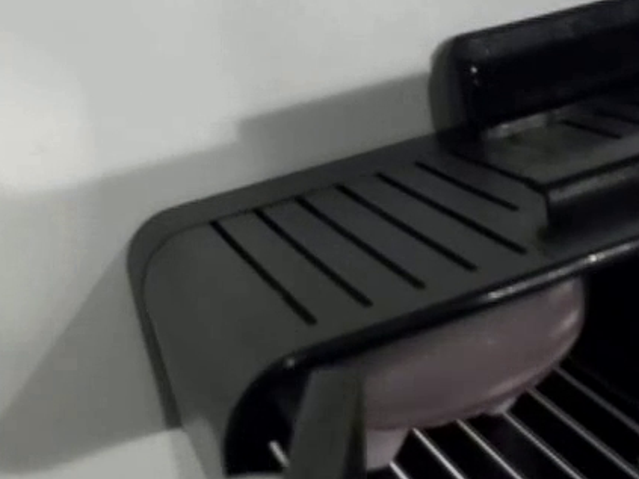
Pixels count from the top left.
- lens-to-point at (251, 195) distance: 268 millimetres
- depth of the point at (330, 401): 146 millimetres
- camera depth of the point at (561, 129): 269 millimetres
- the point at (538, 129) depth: 275 millimetres
